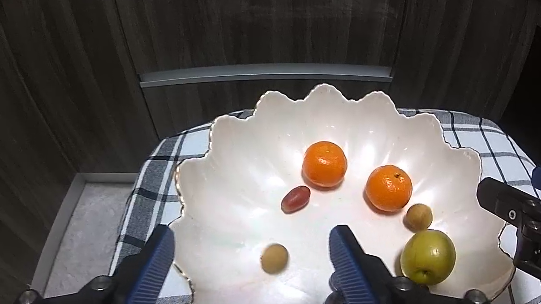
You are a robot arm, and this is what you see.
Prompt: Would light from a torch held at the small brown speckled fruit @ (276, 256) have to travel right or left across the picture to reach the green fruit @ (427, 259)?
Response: right

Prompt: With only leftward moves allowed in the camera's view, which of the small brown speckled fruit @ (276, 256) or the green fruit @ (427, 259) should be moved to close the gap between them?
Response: the green fruit

